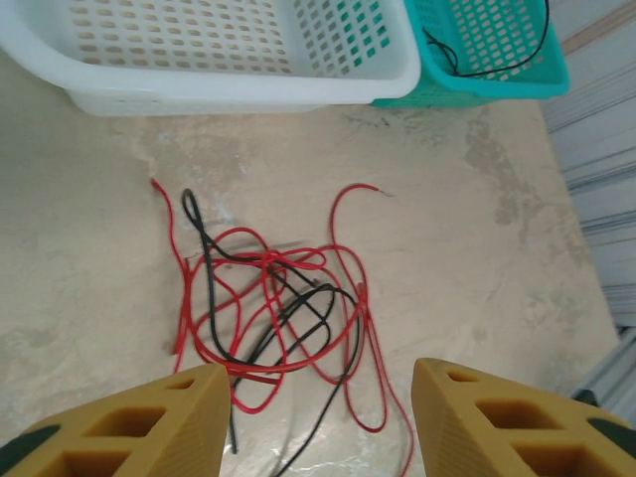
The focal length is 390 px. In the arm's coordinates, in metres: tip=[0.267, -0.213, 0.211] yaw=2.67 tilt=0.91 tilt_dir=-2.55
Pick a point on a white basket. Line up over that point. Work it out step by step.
White basket: at (126, 57)
Where the gripper would land: (157, 363)
Gap right in the image: about -0.051 m
Gap up in the image: about 0.210 m
Image right, in the arm's axes = (cos(yaw), sin(yaw)) = (cos(2.67), sin(2.67)) = (-0.891, 0.454)
Image up, in the arm's axes = (-sin(yaw), cos(yaw)) = (-0.454, -0.891)
Move = gap right * image right + gap up * image up = -0.051 * (-0.891, 0.454) + 0.210 * (-0.454, -0.891) = (-0.050, -0.210) m
Goal = tip + move = (0.267, -0.213) + (-0.050, -0.210) = (0.217, -0.423) m
Distance to move = sqrt((-0.050)^2 + (-0.210)^2) = 0.216 m
Lined up before the move (within 0.02 m)? 0.216 >= 0.02, so no
